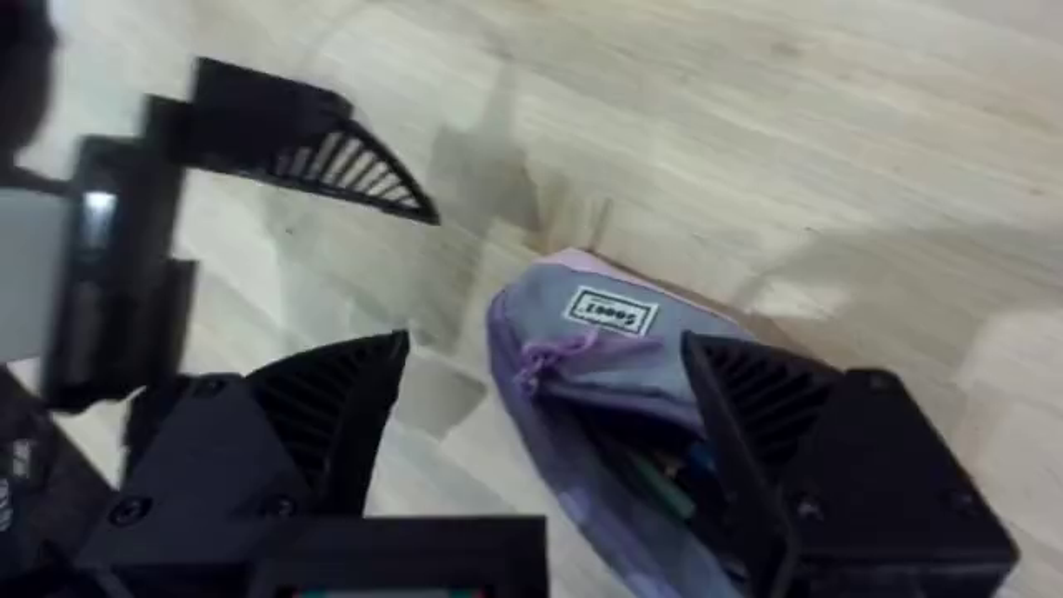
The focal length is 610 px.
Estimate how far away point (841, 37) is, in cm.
28.4
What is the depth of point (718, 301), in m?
0.31
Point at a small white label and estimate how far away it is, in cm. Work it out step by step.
Pixel: (600, 308)
Edges: (570, 300), (651, 321)
Span in the image = sqrt((651 - 570)**2 + (321 - 300)**2) = 84 px
True span ~ 3.8 cm
Distance = focal length * true span / span in the image = 610 * 3.8 / 84 = 27.6 cm
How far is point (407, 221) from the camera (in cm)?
39.3
